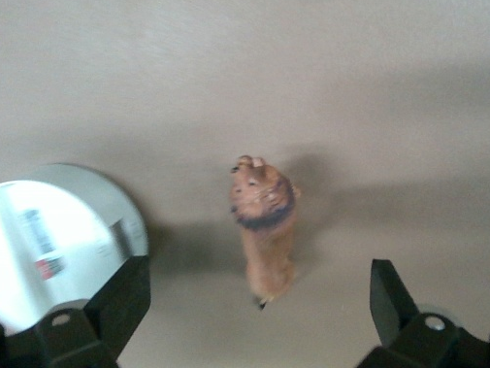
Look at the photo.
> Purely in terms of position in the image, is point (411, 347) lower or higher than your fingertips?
lower
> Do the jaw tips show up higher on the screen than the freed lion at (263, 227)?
no
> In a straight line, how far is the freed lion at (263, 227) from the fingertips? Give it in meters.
approximately 0.038 metres
